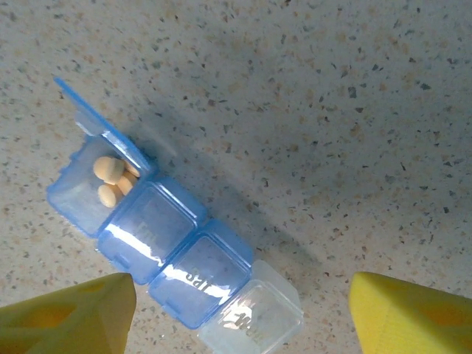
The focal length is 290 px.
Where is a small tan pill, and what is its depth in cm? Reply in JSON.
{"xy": [110, 195], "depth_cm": 12.7}
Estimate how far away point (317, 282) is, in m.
0.134
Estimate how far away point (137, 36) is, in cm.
12.3
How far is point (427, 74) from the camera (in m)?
0.114
